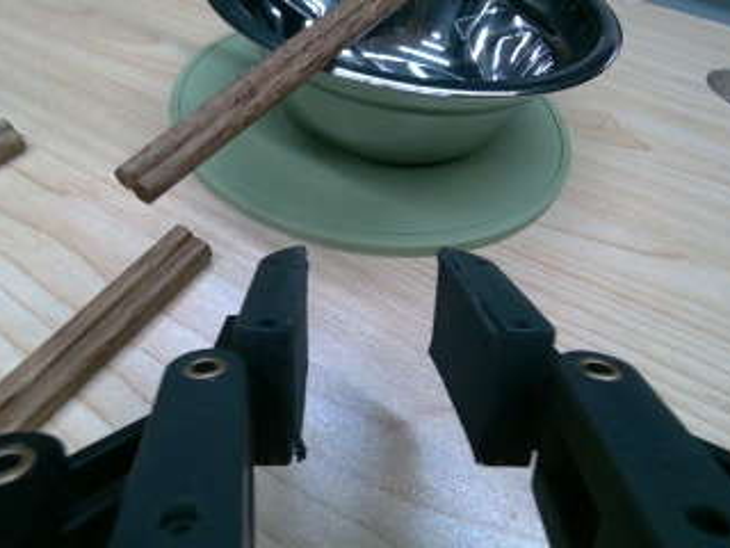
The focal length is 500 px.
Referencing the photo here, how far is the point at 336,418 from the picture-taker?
0.397 feet

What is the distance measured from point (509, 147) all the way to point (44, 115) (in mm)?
177

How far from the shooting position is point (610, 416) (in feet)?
0.197

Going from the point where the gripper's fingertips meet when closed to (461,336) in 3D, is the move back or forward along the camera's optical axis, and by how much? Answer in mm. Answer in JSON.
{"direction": "back", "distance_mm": 26}

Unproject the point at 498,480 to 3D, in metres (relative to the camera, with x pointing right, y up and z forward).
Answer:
(0.031, -0.048, 0.118)

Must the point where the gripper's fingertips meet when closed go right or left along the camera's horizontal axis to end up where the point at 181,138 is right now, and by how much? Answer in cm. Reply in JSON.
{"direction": "left", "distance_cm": 3.5}

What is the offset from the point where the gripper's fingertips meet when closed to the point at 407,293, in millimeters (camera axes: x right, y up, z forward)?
(11, 1, 36)

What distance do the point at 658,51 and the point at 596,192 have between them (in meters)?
0.152

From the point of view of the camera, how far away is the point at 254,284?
8.2 cm

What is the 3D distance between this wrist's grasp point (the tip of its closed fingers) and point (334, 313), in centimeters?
3.0

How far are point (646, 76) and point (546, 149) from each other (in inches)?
4.41

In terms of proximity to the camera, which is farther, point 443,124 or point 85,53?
point 85,53

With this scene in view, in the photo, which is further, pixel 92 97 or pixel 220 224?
pixel 92 97

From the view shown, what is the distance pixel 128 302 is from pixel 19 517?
86 millimetres

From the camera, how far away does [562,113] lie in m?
0.228

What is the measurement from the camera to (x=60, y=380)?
4.35 inches

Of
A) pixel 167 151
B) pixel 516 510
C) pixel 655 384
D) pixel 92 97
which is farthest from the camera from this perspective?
pixel 92 97

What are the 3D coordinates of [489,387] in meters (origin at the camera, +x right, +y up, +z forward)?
(0.018, -0.017, 0.075)

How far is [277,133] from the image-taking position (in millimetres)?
181

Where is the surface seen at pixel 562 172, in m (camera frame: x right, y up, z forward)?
(0.074, 0.038, 0.192)

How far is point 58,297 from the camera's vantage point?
130 millimetres

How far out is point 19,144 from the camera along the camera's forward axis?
0.162 metres

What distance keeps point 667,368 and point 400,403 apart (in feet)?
0.259

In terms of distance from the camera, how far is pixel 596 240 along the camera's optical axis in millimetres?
176

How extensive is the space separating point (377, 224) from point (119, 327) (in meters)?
0.082

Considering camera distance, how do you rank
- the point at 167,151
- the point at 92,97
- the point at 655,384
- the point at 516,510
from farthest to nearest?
the point at 92,97 → the point at 655,384 → the point at 516,510 → the point at 167,151

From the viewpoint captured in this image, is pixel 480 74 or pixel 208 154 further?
pixel 480 74
